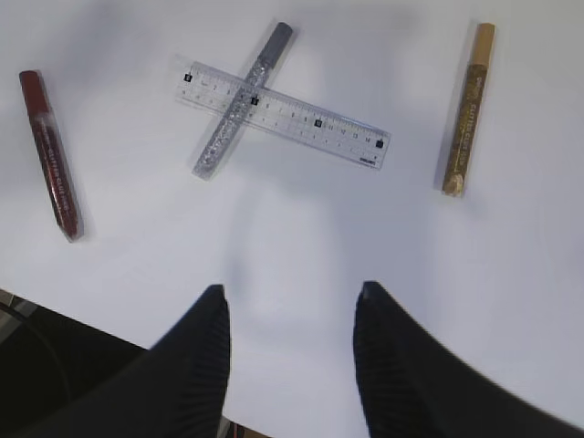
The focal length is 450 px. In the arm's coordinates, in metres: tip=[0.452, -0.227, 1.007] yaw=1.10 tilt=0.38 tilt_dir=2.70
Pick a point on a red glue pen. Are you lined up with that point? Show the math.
Red glue pen: pixel (51, 154)
Where the gripper would land: (287, 220)
Error right in the picture ≈ -0.173 m
Error up in the picture ≈ 0.051 m
Picture right, in the arm's axes = (cos(yaw), sin(yaw)) = (cos(1.10), sin(1.10)) = (0.454, 0.891)
Picture up, in the arm's axes = (-sin(yaw), cos(yaw)) = (-0.891, 0.454)
Move = error right * picture right + error up * picture up = -0.173 * (0.454, 0.891) + 0.051 * (-0.891, 0.454) = (-0.124, -0.131) m
Goal = tip + move = (0.452, -0.227) + (-0.124, -0.131) = (0.328, -0.358) m
Length of the move = sqrt((-0.124)^2 + (-0.131)^2) = 0.180 m
Lined up (within 0.02 m)? 0.180 >= 0.02, so no
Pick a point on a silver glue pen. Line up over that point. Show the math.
Silver glue pen: pixel (242, 99)
Where the gripper would land: (287, 220)
Error right in the picture ≈ -0.033 m
Error up in the picture ≈ 0.092 m
Picture right, in the arm's axes = (cos(yaw), sin(yaw)) = (cos(1.10), sin(1.10)) = (0.454, 0.891)
Picture up, in the arm's axes = (-sin(yaw), cos(yaw)) = (-0.891, 0.454)
Move = error right * picture right + error up * picture up = -0.033 * (0.454, 0.891) + 0.092 * (-0.891, 0.454) = (-0.097, 0.012) m
Goal = tip + move = (0.452, -0.227) + (-0.097, 0.012) = (0.355, -0.215) m
Length of the move = sqrt((-0.097)^2 + 0.012^2) = 0.098 m
Lined up to begin with (within 0.02 m)? 0.098 >= 0.02, so no
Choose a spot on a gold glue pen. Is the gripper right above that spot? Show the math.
Gold glue pen: pixel (468, 108)
Where the gripper would land: (287, 220)
Error right in the picture ≈ 0.135 m
Error up in the picture ≈ 0.083 m
Picture right, in the arm's axes = (cos(yaw), sin(yaw)) = (cos(1.10), sin(1.10)) = (0.454, 0.891)
Picture up, in the arm's axes = (-sin(yaw), cos(yaw)) = (-0.891, 0.454)
Move = error right * picture right + error up * picture up = 0.135 * (0.454, 0.891) + 0.083 * (-0.891, 0.454) = (-0.013, 0.158) m
Goal = tip + move = (0.452, -0.227) + (-0.013, 0.158) = (0.439, -0.069) m
Length of the move = sqrt((-0.013)^2 + 0.158^2) = 0.159 m
Lined up (within 0.02 m)? 0.159 >= 0.02, so no
